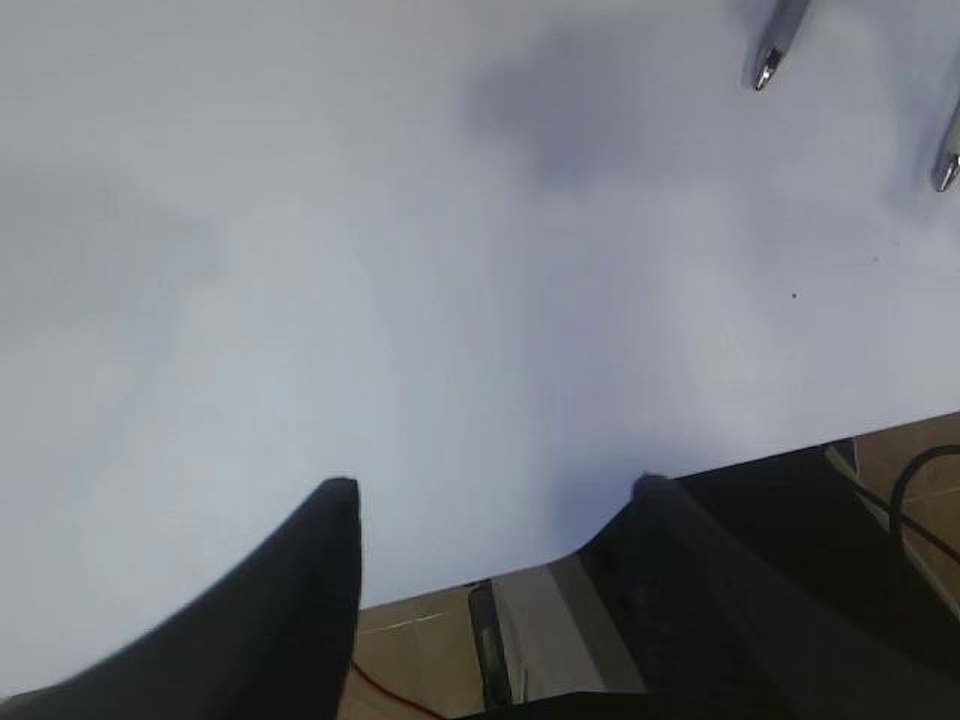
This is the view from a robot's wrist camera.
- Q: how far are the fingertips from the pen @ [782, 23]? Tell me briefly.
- 28.1cm in a straight line.
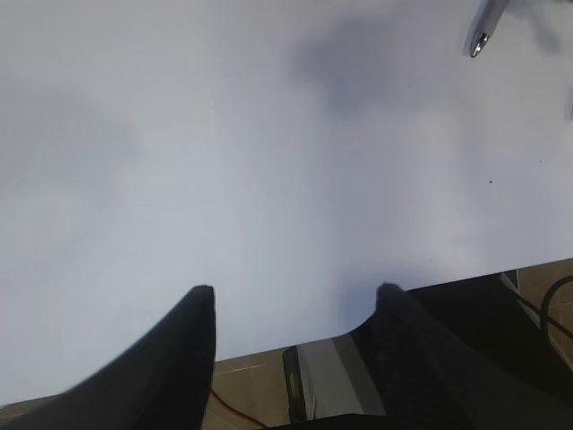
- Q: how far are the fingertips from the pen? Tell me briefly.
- 27.8cm in a straight line.
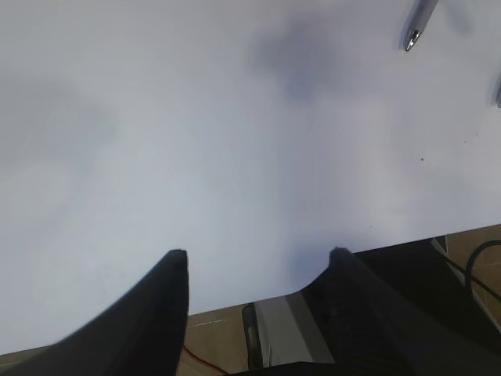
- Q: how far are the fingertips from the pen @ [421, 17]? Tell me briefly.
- 28.1cm in a straight line.
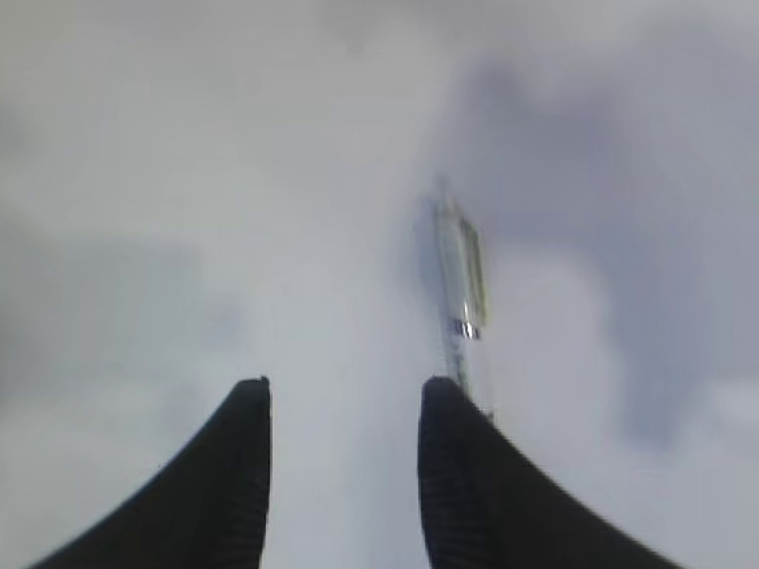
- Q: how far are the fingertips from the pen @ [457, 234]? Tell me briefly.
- 15.1cm in a straight line.
